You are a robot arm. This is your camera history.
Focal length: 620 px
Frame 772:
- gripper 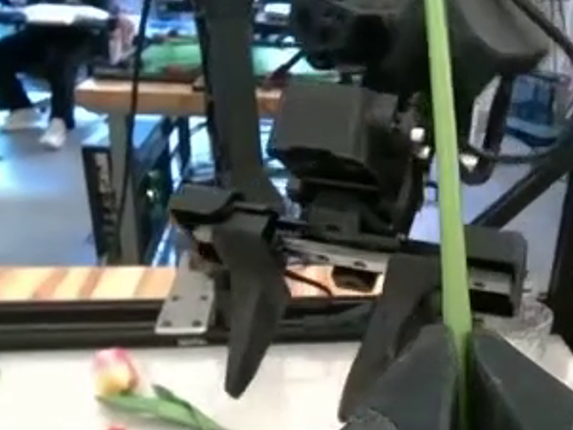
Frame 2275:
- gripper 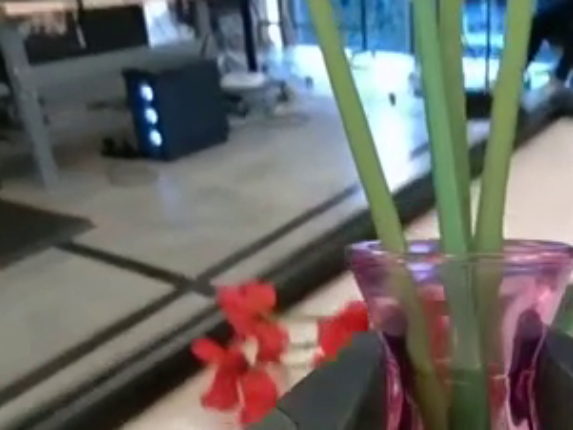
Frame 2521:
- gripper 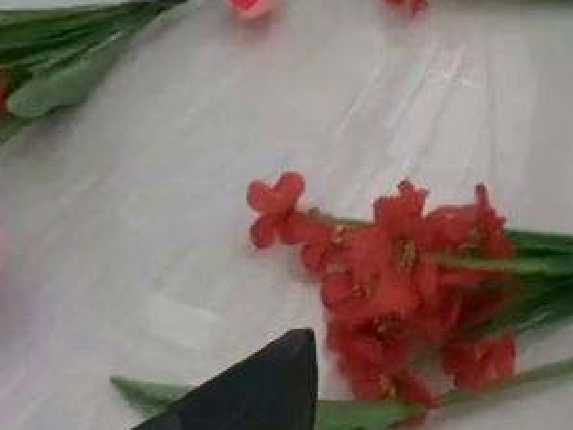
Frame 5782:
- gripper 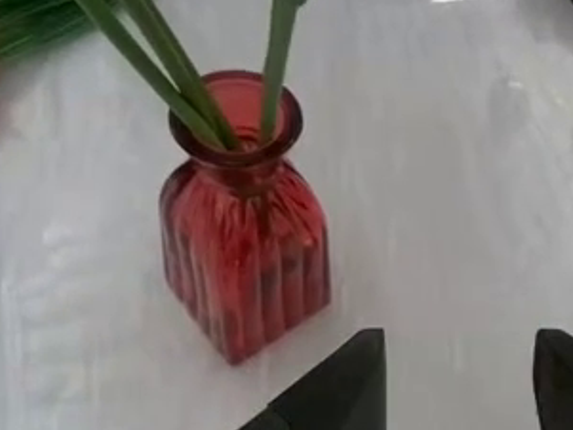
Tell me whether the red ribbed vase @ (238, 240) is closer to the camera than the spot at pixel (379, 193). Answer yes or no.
yes

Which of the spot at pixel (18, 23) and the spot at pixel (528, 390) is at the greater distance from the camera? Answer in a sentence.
Between the spot at pixel (18, 23) and the spot at pixel (528, 390), the one lying at greater depth is the spot at pixel (18, 23).

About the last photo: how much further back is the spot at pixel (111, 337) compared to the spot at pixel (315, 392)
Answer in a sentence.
The camera's distance to the spot at pixel (111, 337) is greater than its distance to the spot at pixel (315, 392) by 181 mm.

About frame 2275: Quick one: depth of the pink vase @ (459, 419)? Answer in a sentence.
The range from the camera to the pink vase @ (459, 419) is 88 mm.

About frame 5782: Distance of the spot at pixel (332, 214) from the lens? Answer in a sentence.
In camera coordinates, the spot at pixel (332, 214) has a depth of 297 mm.

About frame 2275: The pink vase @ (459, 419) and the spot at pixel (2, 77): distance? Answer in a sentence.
distance from the pink vase @ (459, 419) to the spot at pixel (2, 77) is roughly 3246 mm

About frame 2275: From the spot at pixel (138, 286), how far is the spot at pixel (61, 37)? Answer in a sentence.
The distance from the spot at pixel (138, 286) to the spot at pixel (61, 37) is 1541 mm.

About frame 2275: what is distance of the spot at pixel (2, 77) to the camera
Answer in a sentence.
The spot at pixel (2, 77) lies at roughly 3020 mm from the camera.

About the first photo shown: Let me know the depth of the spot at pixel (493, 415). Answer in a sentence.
The spot at pixel (493, 415) sits 76 mm from the camera.

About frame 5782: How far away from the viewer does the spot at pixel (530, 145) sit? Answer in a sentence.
The spot at pixel (530, 145) is at a depth of 329 mm.

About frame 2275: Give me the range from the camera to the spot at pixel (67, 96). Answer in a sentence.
In camera coordinates, the spot at pixel (67, 96) has a depth of 3129 mm.

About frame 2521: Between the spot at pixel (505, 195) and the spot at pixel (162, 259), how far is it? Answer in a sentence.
As the crow flies, the spot at pixel (162, 259) to the spot at pixel (505, 195) is 162 mm.

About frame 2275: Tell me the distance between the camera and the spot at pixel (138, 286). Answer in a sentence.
The estimated depth of the spot at pixel (138, 286) from the camera is 2086 mm.

